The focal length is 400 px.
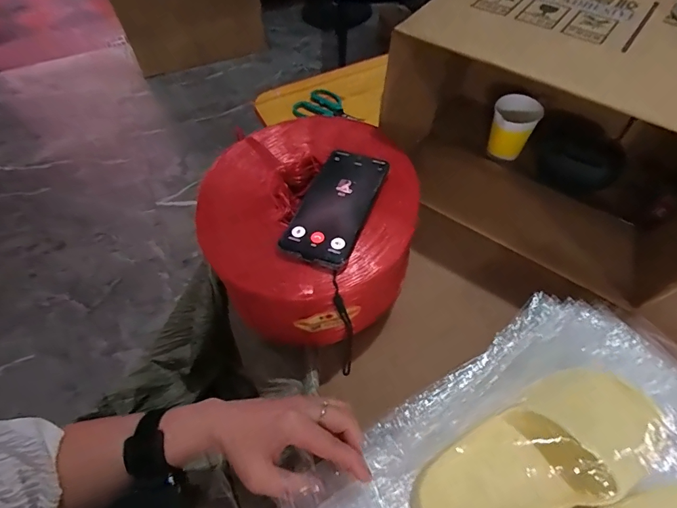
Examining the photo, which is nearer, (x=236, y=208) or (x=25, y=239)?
(x=236, y=208)

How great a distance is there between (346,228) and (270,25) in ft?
7.638

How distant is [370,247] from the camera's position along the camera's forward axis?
1.446ft

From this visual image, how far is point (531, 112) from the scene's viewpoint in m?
0.617

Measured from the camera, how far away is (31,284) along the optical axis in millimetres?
1516

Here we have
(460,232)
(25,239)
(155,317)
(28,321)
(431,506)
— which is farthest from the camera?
(25,239)

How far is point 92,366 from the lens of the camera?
131.4 centimetres

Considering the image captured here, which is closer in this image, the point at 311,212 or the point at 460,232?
the point at 311,212

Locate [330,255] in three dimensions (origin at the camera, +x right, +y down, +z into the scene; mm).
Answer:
(-9, 2, 424)

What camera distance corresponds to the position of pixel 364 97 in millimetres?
887

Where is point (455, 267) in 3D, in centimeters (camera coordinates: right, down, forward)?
(17.1, 2.0, 59.0)

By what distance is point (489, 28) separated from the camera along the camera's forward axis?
517mm

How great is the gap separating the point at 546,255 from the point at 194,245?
123.5 centimetres

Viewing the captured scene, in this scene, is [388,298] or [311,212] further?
[388,298]

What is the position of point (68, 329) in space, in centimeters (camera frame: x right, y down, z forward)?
(-94.1, 26.2, 140.4)

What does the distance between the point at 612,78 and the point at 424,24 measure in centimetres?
23.2

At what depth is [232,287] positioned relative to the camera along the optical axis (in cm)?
43.0

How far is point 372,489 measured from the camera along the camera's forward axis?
0.378m

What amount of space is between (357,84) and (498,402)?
0.725 metres

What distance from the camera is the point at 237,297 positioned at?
44.5 centimetres

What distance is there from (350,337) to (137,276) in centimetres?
130.4

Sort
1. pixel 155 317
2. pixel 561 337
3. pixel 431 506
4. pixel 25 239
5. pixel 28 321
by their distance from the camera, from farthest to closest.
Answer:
pixel 25 239 > pixel 28 321 > pixel 155 317 > pixel 561 337 > pixel 431 506

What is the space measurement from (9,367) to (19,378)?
0.047 metres
